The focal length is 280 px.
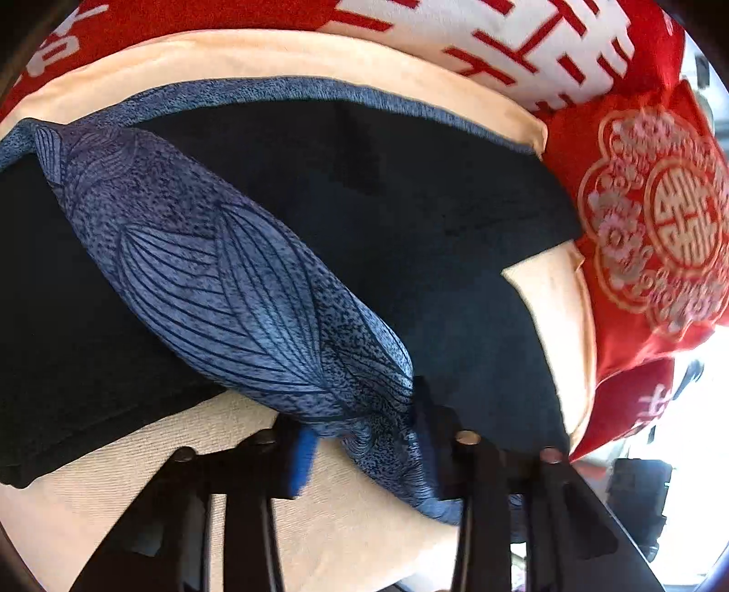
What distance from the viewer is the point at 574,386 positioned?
9.88 inches

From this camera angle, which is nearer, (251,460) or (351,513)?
(251,460)

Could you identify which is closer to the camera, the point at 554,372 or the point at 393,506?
the point at 393,506

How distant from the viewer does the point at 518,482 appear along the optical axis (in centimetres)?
5.9

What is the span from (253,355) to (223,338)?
0.037 ft

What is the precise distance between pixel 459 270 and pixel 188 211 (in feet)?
0.455

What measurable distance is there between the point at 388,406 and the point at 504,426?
0.112 metres

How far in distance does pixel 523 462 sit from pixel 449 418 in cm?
3.0

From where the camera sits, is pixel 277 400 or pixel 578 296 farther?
pixel 578 296

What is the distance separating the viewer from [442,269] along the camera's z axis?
0.150 m

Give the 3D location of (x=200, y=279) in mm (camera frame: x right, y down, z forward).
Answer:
(-53, -6, 81)

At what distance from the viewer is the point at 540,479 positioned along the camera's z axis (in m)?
0.054

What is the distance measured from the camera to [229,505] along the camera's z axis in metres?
0.046

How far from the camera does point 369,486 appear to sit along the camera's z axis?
0.392ft

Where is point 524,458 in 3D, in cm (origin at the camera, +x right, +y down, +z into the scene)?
(4.9, 4.9, 6.5)

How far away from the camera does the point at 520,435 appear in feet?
0.521

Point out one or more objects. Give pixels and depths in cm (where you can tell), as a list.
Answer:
- red cushions (652, 219)
- blue patterned waistband (255, 292): 8.4 cm
- pants (410, 219)
- cream bed (334, 524): 10.8 cm

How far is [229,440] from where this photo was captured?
94 millimetres
